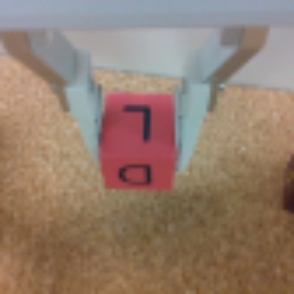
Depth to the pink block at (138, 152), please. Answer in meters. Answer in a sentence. The pink block at (138, 152) has a depth from the camera of 0.173m.
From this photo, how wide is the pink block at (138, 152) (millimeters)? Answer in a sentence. To fit around the pink block at (138, 152), the fingers should spread 34mm.
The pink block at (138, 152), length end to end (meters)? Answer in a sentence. A ruler laid along the pink block at (138, 152) would read about 0.048m.
